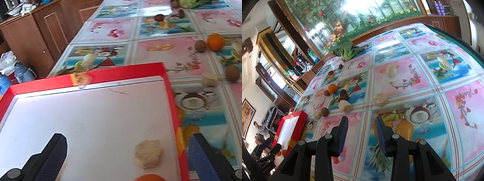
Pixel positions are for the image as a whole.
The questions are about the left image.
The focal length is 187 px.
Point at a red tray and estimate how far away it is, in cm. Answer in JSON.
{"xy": [98, 72], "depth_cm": 25.8}
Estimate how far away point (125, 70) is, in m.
0.25
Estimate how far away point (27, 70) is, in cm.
145.0
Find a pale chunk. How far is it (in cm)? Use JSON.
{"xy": [149, 153], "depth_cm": 15.6}
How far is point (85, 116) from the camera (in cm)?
23.1
